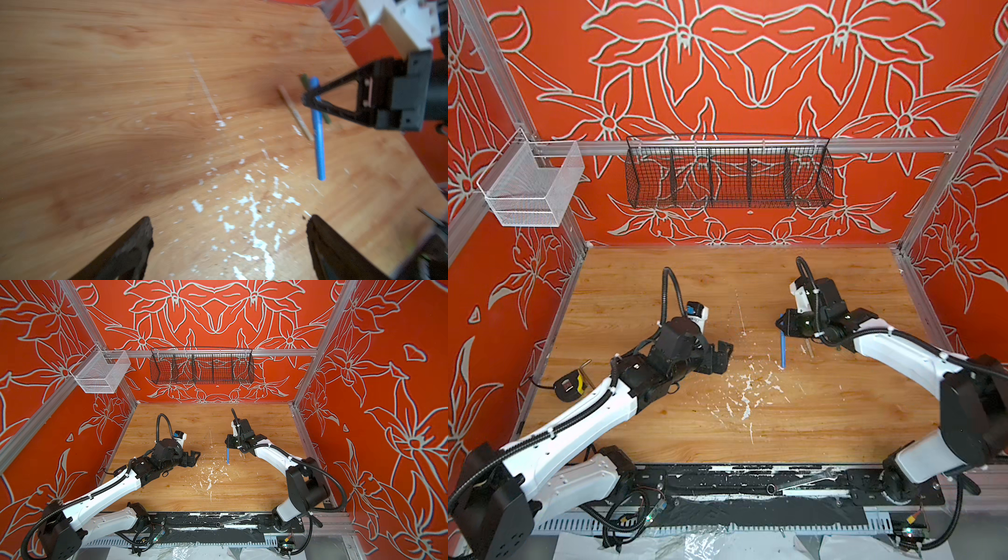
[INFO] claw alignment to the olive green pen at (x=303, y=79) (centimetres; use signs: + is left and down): (-20.5, -2.3)
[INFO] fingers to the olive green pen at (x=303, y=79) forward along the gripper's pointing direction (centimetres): 36.8
